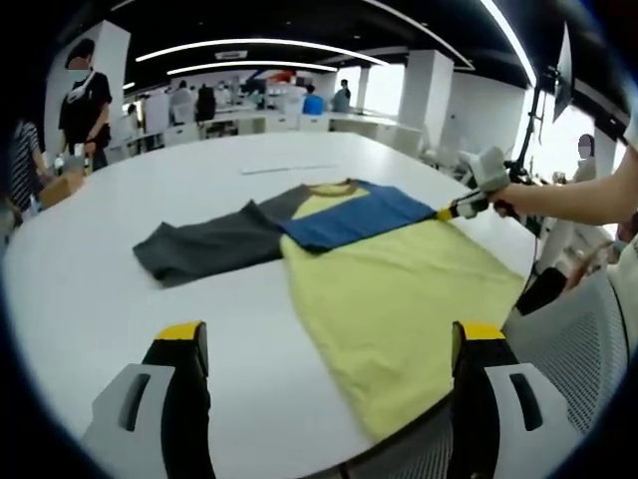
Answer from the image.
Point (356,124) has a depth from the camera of 2721 millimeters.
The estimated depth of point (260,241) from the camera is 284 millimeters.
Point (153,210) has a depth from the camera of 331 millimeters.
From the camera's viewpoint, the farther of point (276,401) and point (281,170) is point (281,170).
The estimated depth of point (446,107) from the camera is 3281 millimeters.
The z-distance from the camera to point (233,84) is 4327 millimeters.
